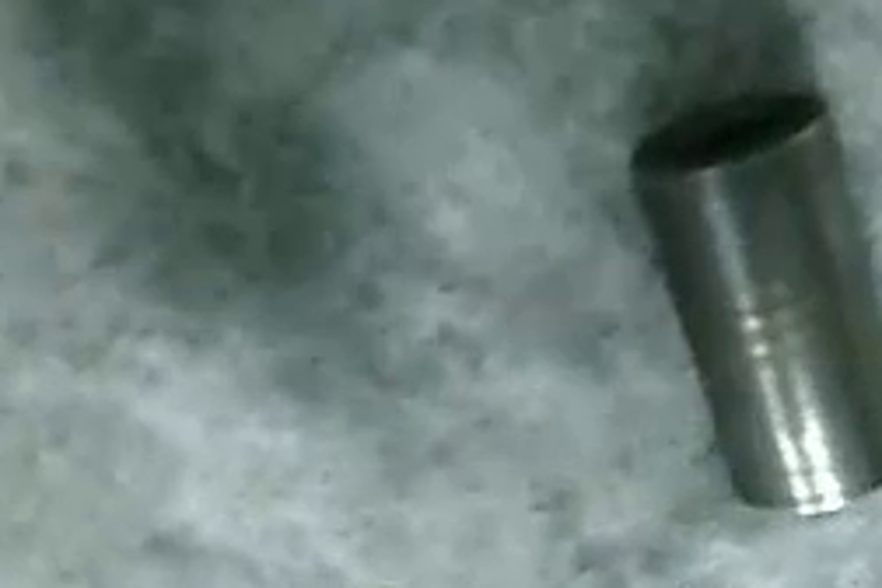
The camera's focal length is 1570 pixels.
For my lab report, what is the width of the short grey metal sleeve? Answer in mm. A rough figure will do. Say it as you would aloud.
Seventeen millimetres.
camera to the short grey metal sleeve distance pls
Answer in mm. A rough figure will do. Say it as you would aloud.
One hundred thirty-five millimetres.
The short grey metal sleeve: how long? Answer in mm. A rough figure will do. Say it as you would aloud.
Thirty-seven millimetres.
